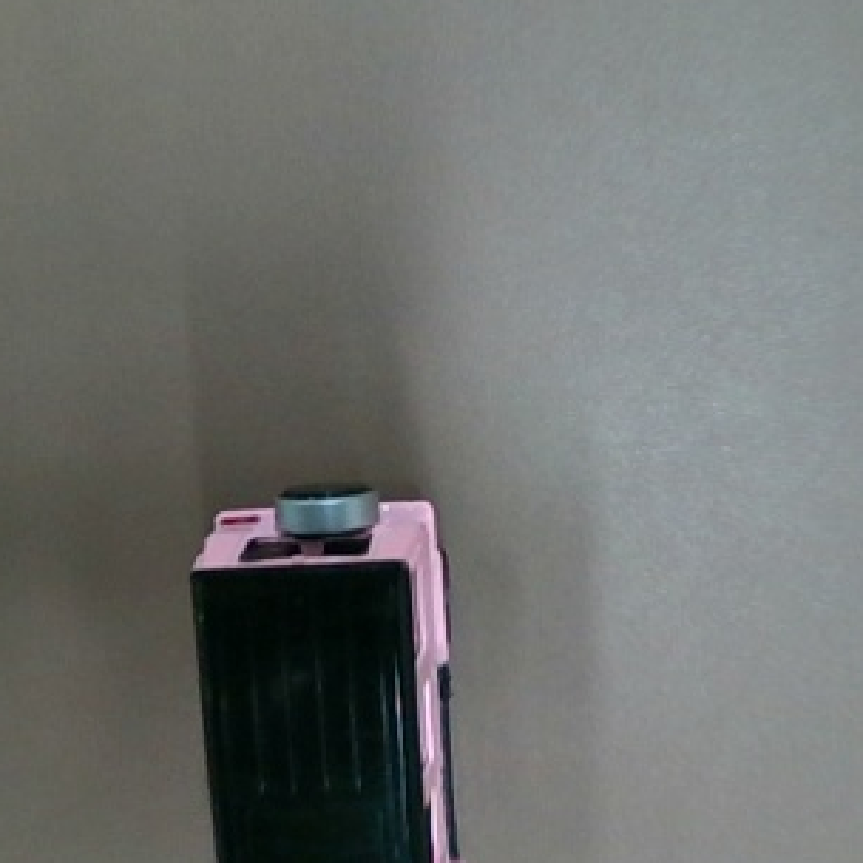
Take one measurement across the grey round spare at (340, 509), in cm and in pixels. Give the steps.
Actual size ≈ 2.1 cm
Edge pixels: (276, 509), (378, 509)
Apparent size = 378 − 276 = 102 px
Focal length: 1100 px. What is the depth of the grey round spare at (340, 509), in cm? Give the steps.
Depth = focal length × actual size / apparent size = 1100 × 2.1 / 102 = 22.6 cm
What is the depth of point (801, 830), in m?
0.28
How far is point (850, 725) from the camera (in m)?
0.27
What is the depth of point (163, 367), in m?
0.26
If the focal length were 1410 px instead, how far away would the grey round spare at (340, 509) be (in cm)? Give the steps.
Depth = focal length × actual size / apparent size = 1410 × 2.1 / 102 = 29.0 cm
